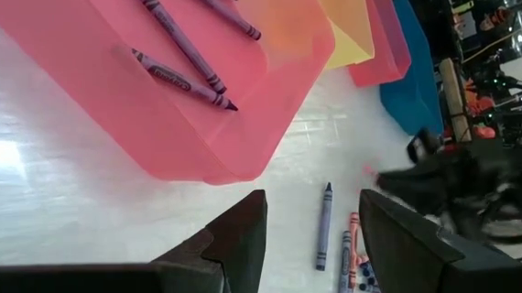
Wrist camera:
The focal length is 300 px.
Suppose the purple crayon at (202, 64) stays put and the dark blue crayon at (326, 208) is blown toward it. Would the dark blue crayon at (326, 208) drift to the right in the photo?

No

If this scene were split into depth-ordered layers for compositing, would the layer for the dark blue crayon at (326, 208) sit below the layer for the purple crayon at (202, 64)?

Yes

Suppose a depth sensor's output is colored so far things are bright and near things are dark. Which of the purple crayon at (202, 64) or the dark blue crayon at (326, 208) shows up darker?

The purple crayon

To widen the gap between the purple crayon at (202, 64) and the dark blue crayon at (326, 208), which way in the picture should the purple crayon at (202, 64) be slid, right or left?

Left

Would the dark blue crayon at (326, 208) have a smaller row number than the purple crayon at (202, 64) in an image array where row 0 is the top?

No

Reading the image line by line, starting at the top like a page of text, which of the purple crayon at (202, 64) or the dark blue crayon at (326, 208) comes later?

The dark blue crayon

